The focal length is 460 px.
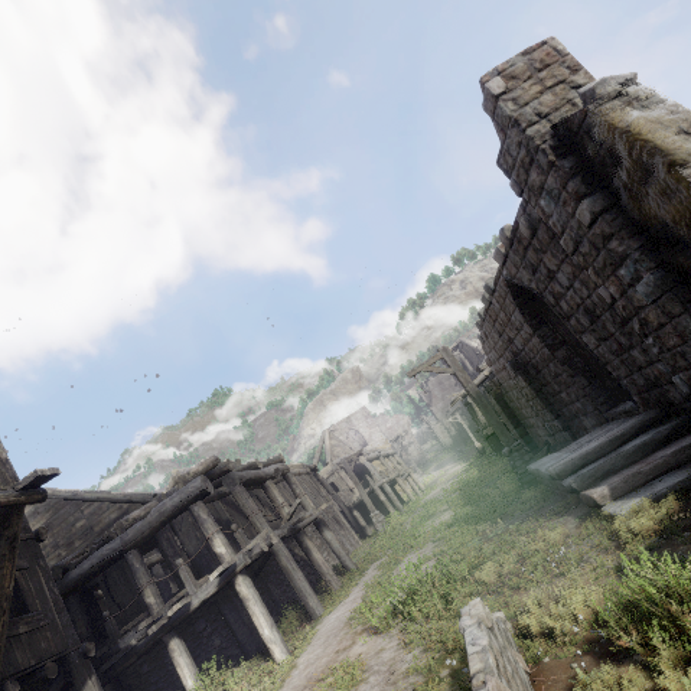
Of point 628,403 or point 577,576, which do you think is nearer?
point 577,576

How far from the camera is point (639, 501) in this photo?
6989 mm

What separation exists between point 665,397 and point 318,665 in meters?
8.09

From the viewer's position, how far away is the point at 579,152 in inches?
292

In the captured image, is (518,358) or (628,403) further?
(518,358)

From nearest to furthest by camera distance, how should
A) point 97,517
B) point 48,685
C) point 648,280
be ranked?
point 648,280, point 48,685, point 97,517

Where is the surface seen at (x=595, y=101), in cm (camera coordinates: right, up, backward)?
(334, 324, -685)

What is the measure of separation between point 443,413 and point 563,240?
71.5m

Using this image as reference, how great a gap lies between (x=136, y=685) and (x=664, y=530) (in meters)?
14.9

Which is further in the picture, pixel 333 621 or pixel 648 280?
pixel 333 621

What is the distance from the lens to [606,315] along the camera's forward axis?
30.5ft

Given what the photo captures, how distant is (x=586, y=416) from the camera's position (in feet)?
43.5

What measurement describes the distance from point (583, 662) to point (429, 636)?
2767mm

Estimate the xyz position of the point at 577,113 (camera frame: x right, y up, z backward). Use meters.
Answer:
(3.20, 3.18, -7.02)

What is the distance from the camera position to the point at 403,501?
43530mm

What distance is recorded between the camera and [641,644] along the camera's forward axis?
4.21 metres

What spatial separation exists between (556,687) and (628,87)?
728 centimetres

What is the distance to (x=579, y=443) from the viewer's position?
1143 centimetres

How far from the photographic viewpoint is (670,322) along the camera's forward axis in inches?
281

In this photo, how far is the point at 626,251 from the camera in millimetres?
7156

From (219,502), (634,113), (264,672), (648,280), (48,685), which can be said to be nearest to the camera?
(634,113)

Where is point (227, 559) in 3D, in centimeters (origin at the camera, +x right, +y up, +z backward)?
(-296, -535, -1086)

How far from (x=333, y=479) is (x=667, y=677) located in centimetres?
3137
